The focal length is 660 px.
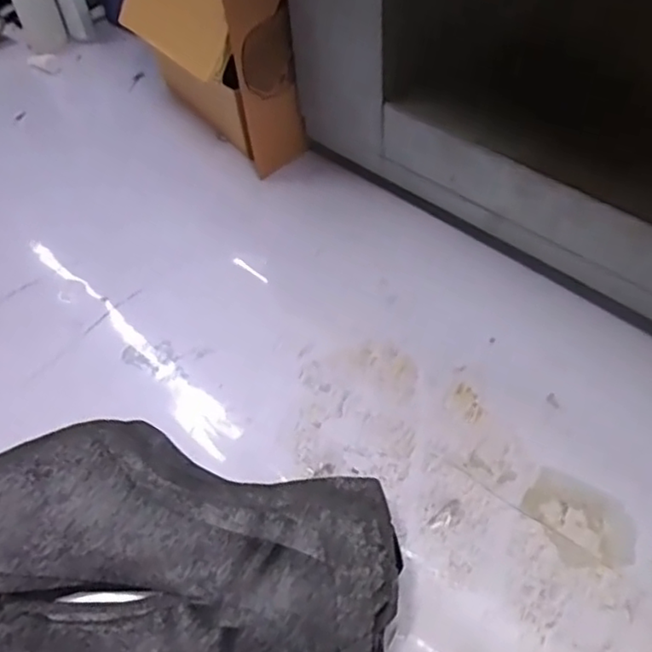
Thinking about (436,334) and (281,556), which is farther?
(436,334)

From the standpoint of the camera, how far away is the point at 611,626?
340mm

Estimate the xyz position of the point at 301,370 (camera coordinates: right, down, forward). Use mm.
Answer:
(-17, 30, 449)

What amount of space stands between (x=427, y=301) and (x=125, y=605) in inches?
10.82

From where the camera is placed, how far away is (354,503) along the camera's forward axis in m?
0.369

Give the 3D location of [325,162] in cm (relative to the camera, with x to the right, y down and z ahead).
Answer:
(-0.1, -14.8, 58.8)

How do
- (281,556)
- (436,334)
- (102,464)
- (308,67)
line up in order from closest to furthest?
1. (281,556)
2. (102,464)
3. (436,334)
4. (308,67)

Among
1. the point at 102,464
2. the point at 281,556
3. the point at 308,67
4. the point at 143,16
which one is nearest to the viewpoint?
the point at 281,556

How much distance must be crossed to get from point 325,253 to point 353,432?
0.533 ft

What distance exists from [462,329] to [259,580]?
8.45 inches

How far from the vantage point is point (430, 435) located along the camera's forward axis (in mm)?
412

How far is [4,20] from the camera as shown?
0.794 meters

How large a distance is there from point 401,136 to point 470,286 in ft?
0.411

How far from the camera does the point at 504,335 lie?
0.457 m

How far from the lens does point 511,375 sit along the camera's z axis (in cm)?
43.6

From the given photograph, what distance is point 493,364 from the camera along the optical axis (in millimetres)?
442

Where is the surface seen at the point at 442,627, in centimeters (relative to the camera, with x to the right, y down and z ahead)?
(5.8, 15.1, 34.2)

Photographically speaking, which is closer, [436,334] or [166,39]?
[436,334]

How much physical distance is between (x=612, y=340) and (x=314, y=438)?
209 millimetres

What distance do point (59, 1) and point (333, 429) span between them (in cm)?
62.8

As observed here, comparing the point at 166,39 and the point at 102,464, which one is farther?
the point at 166,39

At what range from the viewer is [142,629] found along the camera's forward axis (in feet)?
1.087

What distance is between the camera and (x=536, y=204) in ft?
1.426
